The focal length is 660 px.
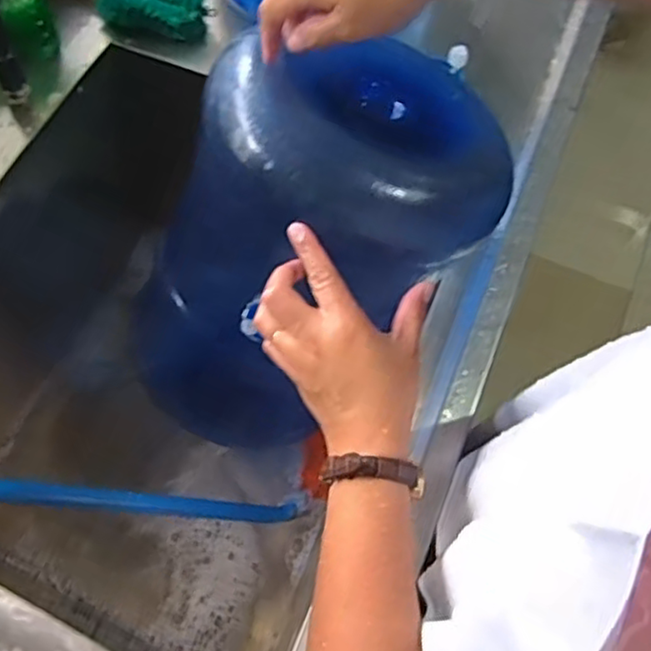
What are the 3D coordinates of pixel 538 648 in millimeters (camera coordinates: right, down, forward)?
(69, 113, 250)

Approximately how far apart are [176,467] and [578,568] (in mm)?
644

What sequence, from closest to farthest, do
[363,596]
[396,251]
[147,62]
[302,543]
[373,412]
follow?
[363,596] → [373,412] → [396,251] → [147,62] → [302,543]

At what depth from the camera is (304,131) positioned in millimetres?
442

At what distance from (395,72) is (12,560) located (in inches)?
26.44

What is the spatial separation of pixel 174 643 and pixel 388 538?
45.3 cm

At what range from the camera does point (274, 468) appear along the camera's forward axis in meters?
0.853

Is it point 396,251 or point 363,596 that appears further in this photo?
point 396,251

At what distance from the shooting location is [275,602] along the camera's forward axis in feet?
2.549

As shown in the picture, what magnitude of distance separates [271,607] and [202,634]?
3.42 inches

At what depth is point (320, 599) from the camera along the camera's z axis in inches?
15.08

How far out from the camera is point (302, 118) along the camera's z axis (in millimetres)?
444

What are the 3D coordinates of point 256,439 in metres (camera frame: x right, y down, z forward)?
(-0.079, 0.116, 0.672)

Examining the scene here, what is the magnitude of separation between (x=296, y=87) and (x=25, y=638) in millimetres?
436

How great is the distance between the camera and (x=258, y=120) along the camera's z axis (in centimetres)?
44.4

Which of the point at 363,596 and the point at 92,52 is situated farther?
the point at 92,52

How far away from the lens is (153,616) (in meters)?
0.739

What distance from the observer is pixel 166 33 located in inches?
27.47

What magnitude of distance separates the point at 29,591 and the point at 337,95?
2.054ft

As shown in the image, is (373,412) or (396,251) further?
(396,251)

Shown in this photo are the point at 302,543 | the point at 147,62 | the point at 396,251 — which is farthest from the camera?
the point at 302,543

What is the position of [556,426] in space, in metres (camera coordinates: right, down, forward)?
(0.106, 0.049, 0.348)

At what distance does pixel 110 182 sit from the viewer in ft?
2.520
